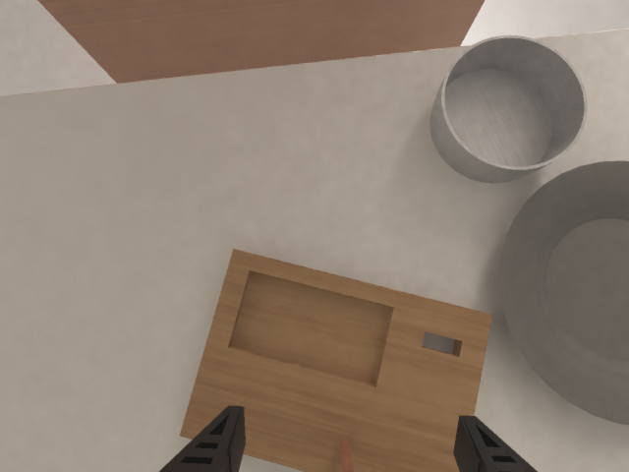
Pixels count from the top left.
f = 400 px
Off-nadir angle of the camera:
9°
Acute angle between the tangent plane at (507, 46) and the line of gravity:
1°
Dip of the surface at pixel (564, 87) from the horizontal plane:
88°
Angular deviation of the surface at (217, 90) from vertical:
90°
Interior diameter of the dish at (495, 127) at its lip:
79 millimetres
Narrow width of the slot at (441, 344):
9 millimetres
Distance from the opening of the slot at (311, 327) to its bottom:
8 millimetres
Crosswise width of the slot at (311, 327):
46 millimetres
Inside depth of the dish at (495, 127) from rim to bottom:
29 millimetres
